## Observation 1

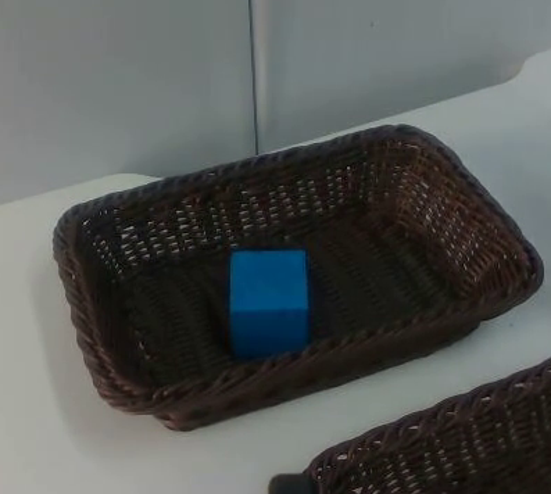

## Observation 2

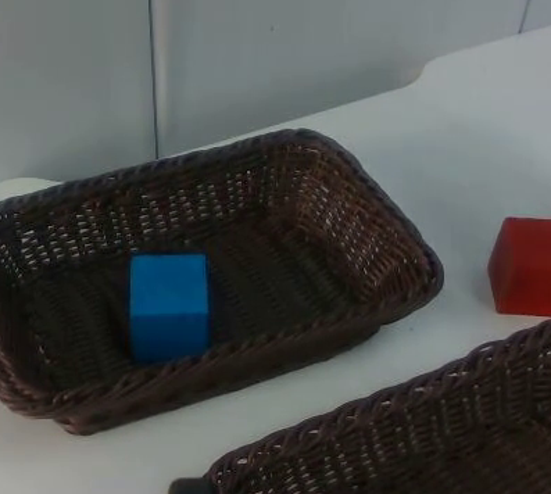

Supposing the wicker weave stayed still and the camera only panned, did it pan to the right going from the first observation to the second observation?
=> yes
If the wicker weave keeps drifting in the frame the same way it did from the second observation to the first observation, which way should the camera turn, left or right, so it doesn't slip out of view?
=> right
